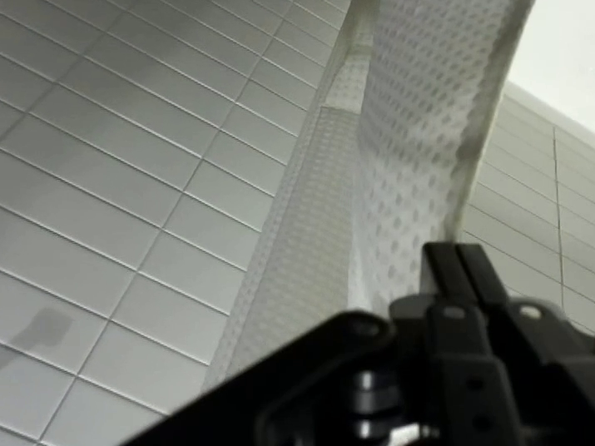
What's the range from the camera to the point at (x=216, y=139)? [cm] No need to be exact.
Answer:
95 cm.
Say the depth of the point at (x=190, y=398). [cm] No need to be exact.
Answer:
69 cm.
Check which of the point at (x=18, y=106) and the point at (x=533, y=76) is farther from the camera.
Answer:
The point at (x=533, y=76).
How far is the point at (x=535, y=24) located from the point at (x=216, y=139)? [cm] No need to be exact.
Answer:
88 cm.
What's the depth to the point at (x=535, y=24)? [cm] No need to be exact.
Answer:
140 cm.
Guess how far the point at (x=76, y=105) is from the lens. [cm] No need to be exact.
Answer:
88 cm.
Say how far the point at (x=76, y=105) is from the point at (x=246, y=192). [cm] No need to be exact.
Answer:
26 cm.
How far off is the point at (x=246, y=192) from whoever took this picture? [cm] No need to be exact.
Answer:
92 cm.
